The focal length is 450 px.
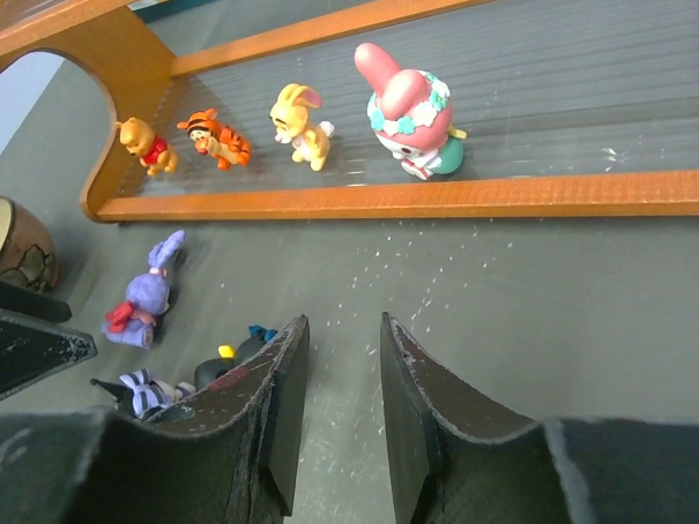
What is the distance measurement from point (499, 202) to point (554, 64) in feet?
0.367

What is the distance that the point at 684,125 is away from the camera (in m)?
0.218

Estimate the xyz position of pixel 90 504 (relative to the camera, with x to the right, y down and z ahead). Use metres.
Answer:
(-0.019, 0.018, 0.033)

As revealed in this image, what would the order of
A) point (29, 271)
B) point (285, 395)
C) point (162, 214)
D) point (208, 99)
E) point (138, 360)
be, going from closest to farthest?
point (285, 395), point (138, 360), point (162, 214), point (29, 271), point (208, 99)

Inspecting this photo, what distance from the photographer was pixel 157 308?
32.5cm

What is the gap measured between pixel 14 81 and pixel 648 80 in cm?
81.8

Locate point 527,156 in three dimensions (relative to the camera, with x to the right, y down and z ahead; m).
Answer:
(0.099, -0.059, 0.251)

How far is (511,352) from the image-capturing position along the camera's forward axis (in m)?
0.215

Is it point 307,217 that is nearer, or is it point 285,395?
point 285,395

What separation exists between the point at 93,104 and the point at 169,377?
438 millimetres

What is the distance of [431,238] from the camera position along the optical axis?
262mm

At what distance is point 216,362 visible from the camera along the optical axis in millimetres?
253

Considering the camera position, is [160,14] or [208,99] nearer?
[208,99]

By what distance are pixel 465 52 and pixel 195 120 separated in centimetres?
19.1

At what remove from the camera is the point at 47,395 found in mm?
368

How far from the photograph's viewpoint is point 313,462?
238 mm

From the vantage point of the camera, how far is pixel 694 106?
0.721ft

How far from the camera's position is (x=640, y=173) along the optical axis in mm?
201

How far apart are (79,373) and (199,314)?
125mm

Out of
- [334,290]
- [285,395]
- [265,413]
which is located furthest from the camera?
[334,290]

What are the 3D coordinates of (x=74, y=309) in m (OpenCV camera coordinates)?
(-0.244, 0.043, 0.402)

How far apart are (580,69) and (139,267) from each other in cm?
35.5

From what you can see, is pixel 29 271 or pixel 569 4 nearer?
pixel 569 4
